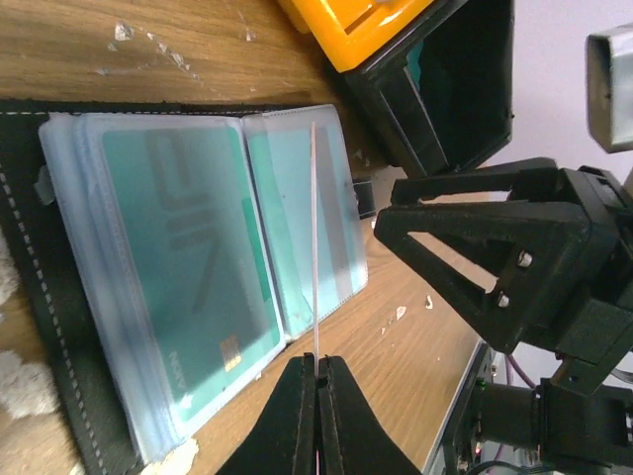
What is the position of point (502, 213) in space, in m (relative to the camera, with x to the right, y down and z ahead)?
(0.073, -0.011, 0.149)

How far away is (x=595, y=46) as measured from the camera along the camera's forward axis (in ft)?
0.47

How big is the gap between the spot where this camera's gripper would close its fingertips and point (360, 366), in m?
0.15

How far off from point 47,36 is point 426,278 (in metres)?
0.16

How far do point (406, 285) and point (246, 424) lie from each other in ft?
0.59

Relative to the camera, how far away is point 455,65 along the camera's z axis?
29.2 cm

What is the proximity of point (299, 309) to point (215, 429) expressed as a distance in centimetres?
5.5

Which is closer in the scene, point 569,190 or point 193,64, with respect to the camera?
point 193,64

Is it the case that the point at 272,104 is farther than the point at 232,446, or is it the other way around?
the point at 272,104

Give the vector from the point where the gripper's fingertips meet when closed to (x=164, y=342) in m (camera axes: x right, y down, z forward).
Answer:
(-0.044, -0.005, 0.015)

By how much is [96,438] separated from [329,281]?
108mm

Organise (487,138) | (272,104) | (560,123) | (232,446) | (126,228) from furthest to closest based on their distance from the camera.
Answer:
(560,123) > (487,138) > (272,104) > (232,446) > (126,228)

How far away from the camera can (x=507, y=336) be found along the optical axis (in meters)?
0.16

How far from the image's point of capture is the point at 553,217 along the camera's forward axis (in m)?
0.14

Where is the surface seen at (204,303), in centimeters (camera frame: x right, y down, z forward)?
(-3.5, 2.0, 12.3)

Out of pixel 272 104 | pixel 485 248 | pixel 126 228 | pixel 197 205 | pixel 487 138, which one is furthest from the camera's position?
pixel 487 138

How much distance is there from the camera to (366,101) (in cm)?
19.2

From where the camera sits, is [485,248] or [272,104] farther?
[485,248]

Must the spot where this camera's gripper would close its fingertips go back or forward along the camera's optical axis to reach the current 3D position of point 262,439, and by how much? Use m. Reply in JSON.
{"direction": "back", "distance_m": 0.038}

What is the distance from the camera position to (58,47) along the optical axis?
0.332 feet

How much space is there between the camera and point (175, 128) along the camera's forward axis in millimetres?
118

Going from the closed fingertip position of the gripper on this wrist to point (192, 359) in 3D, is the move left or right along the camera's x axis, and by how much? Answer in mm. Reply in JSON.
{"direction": "left", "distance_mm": 38}

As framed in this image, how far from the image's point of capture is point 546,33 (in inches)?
21.47

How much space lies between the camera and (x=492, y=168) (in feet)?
0.64

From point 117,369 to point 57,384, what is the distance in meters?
0.01

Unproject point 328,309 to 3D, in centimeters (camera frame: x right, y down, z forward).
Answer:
(0.7, 3.2, 18.4)
